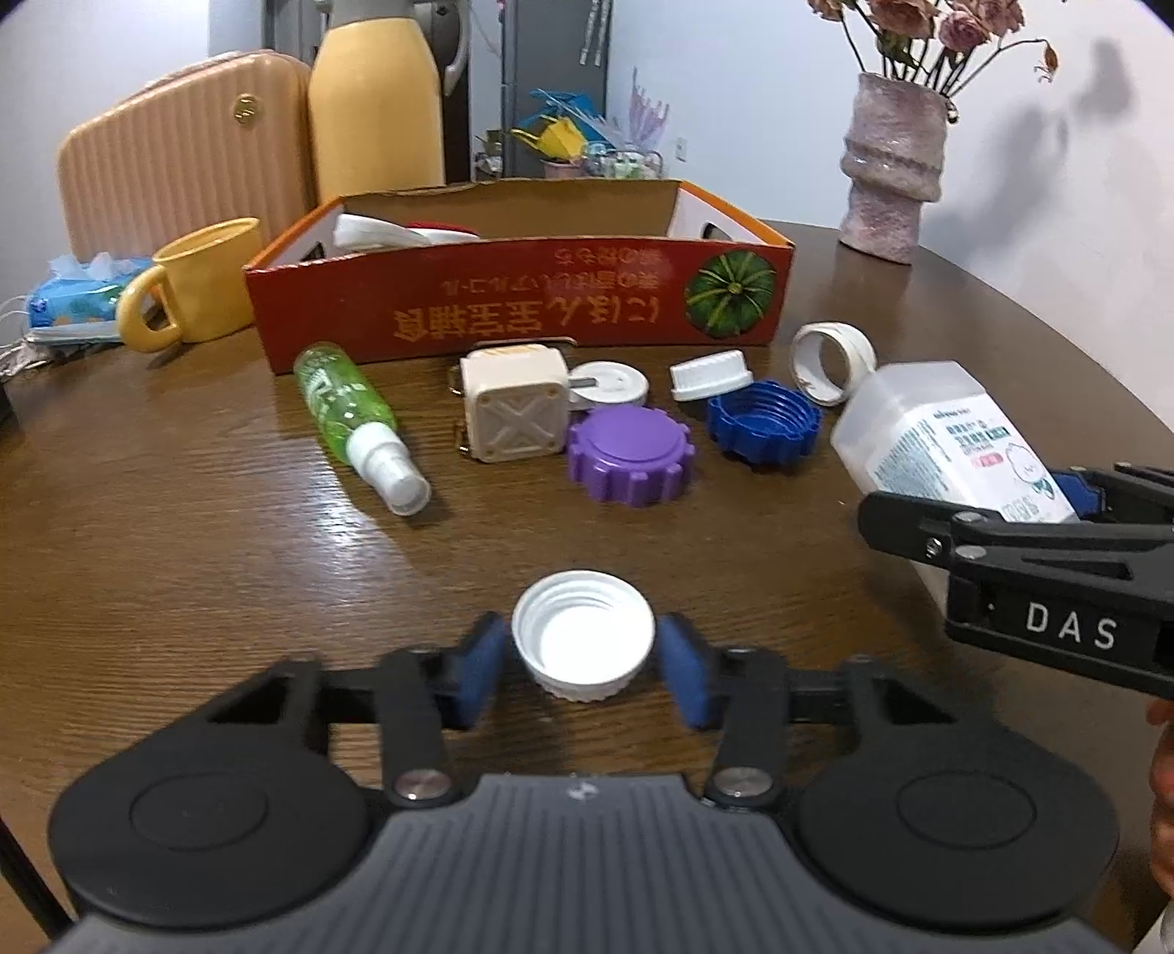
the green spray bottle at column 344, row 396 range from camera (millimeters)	220
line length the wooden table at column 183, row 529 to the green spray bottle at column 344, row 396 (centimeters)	9.8
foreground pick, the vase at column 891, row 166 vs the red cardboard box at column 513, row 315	red cardboard box
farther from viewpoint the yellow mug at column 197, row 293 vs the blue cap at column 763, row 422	yellow mug
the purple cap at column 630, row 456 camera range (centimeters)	21.4
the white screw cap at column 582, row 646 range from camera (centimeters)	15.0
